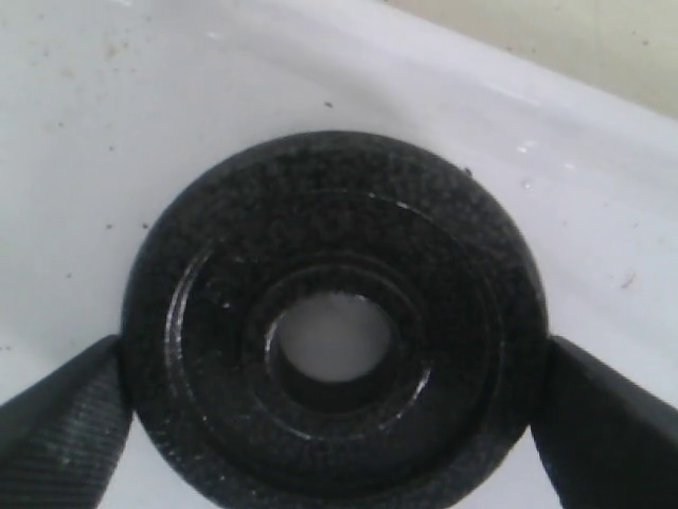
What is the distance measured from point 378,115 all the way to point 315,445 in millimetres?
68

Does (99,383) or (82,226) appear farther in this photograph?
(82,226)

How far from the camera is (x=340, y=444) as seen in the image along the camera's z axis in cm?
10.4

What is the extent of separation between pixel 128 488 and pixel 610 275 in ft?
0.412

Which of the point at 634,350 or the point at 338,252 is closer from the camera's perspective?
the point at 338,252

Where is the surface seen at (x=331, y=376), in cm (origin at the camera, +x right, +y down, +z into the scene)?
(-0.1, 3.2, 11.5)

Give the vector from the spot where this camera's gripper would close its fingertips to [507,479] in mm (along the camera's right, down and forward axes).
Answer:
(42, 29, 9)

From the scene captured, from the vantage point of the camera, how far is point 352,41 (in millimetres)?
102

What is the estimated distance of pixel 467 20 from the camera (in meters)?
0.105

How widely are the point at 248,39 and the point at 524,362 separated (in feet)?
0.277

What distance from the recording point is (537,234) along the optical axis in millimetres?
115

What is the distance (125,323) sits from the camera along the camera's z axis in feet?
0.339

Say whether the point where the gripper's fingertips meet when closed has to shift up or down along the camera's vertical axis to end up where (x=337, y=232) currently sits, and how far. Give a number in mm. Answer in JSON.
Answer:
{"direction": "up", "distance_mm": 32}

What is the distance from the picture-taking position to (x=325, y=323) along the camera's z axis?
0.375 feet

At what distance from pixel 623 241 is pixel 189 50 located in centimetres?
10.1

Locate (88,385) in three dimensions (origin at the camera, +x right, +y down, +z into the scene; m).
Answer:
(-0.044, 0.027, 0.093)

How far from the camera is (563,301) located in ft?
0.391

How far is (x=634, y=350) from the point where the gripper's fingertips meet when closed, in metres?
0.069

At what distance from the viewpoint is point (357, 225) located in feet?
0.329

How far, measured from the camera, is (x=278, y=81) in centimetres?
10.7

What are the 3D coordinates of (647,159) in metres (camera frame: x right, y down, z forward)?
(0.065, -0.015, 0.111)

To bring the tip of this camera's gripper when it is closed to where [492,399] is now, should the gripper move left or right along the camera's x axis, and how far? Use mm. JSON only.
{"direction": "right", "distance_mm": 31}
